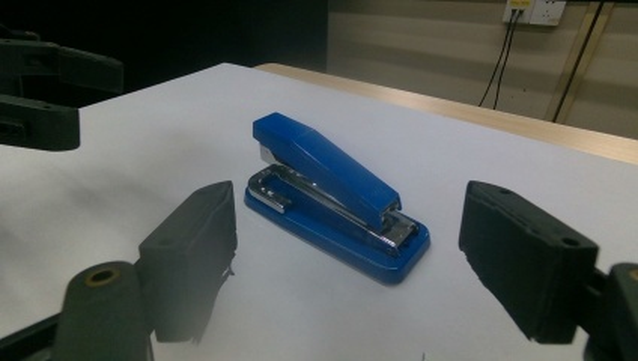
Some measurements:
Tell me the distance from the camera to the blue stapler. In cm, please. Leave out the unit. 21.5
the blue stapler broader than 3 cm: Yes.
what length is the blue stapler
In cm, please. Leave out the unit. 12.9
